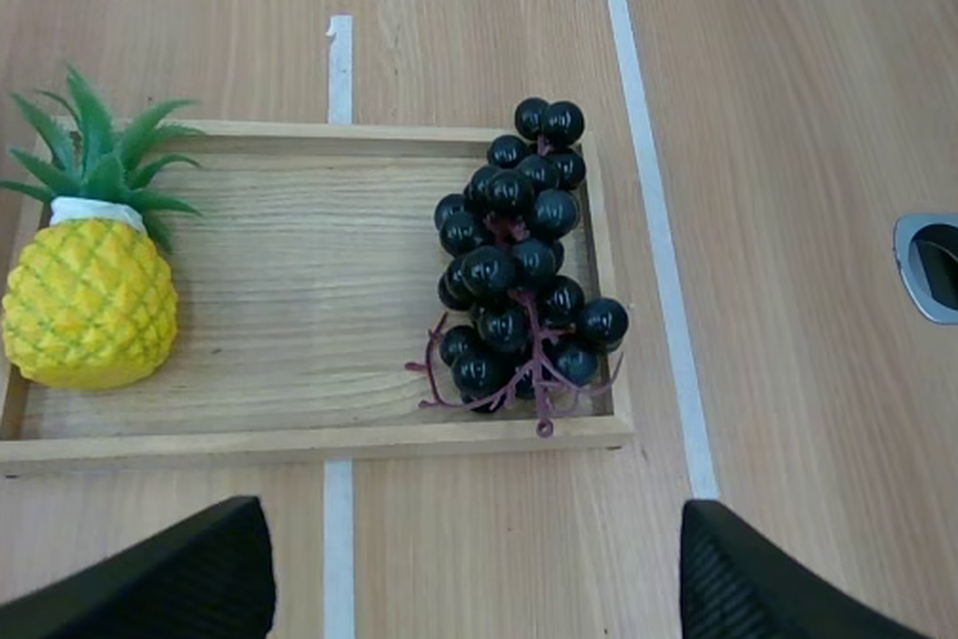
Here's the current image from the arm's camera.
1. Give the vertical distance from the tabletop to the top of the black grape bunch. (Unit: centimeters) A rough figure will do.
7
